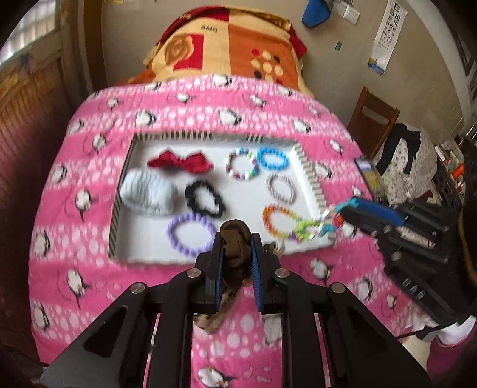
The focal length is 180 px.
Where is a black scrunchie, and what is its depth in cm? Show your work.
Pixel: (191, 189)
Edge pixels: (190, 184), (217, 218)
Span in the image = √((217 - 190)² + (218 - 184)²) = 43 px
True span ≈ 6.7 cm
Distance from the camera = focal length · true span / span in the image = 180 · 6.7 / 43 = 28.0 cm
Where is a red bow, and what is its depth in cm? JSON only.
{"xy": [196, 163], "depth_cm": 28.7}
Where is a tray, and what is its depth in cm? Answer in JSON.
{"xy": [138, 239], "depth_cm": 23.1}
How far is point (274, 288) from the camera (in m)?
0.070
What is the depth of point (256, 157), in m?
0.359
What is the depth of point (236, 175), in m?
0.319
